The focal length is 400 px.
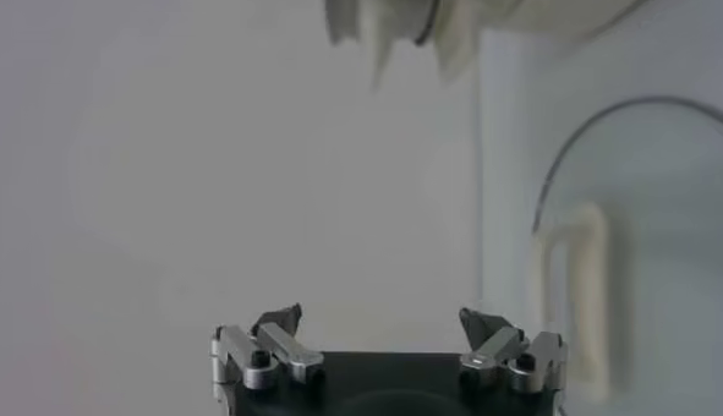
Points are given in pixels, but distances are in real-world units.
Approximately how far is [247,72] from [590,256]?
0.55m

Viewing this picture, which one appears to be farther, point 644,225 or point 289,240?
point 289,240

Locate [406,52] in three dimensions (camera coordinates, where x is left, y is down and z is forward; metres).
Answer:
(-0.071, -0.244, 0.633)

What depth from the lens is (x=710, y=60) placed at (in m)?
0.23

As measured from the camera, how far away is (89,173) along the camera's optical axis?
2.099 ft

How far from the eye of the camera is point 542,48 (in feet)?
1.37

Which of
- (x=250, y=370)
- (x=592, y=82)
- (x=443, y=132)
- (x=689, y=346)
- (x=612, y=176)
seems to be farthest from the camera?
(x=443, y=132)

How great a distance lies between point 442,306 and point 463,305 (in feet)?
0.11

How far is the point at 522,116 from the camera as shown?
471 millimetres

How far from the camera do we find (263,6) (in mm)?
641

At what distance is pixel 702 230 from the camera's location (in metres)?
0.23

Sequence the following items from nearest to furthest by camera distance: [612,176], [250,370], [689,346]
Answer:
[250,370], [689,346], [612,176]

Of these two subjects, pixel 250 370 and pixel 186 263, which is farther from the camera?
pixel 186 263

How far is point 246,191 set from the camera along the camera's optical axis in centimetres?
63.9

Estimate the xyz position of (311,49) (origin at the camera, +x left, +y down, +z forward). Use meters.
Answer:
(0.079, -0.249, 0.639)

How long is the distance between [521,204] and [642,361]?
228mm

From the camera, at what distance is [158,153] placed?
2.104ft

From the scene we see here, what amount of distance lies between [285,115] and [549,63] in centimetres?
38.9

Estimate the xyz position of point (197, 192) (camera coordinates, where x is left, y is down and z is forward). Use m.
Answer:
(0.260, -0.024, 0.641)

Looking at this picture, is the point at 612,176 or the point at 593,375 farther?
the point at 612,176

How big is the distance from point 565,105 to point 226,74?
49.8 cm

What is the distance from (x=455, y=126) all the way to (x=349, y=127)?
166mm

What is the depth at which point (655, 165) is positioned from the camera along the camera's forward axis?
26.6 cm
